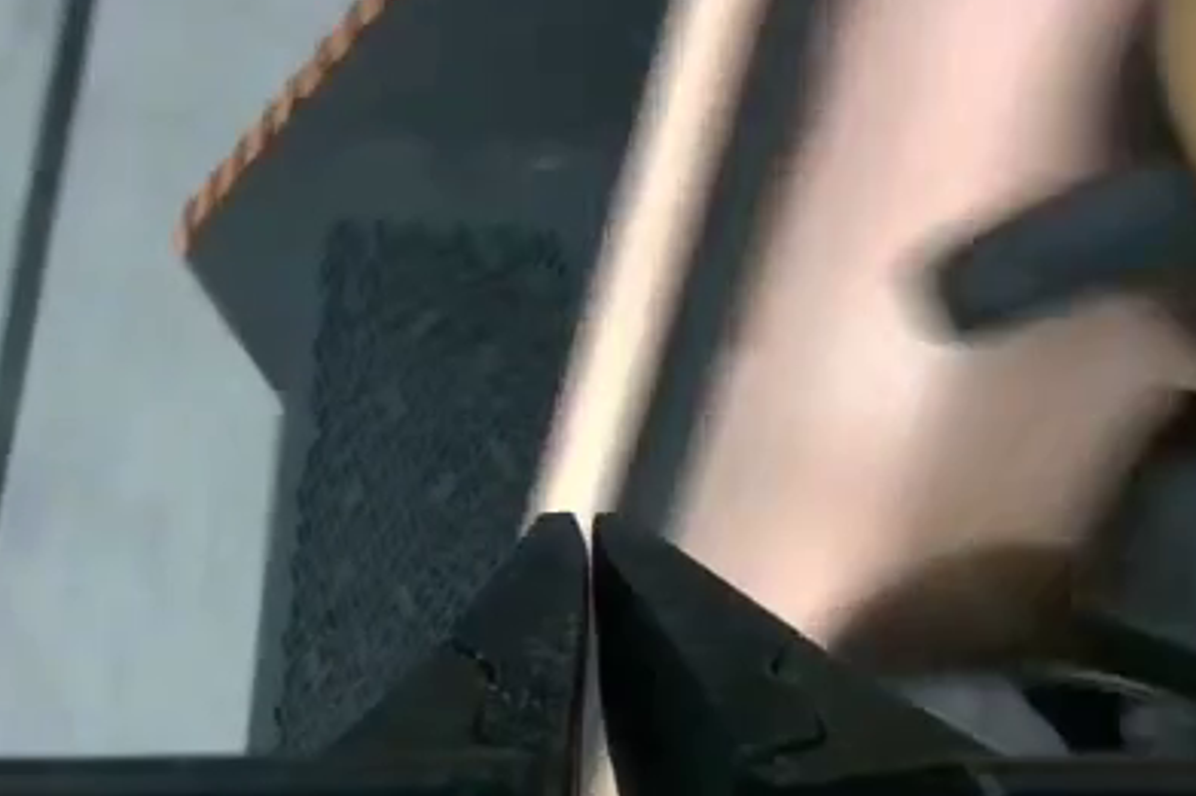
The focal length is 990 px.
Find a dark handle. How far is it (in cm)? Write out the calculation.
Pixel: (1127, 230)
Endpoints: (1066, 189), (1098, 294)
Apparent span = sqrt((1098 - 1066)^2 + (294 - 189)^2) = 110 px
True span ≈ 1.8 cm
Depth = focal length * true span / apparent span = 990 * 1.8 / 110 = 16.2 cm
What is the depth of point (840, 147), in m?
0.296
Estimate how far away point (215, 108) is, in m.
1.496
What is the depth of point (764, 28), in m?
0.305
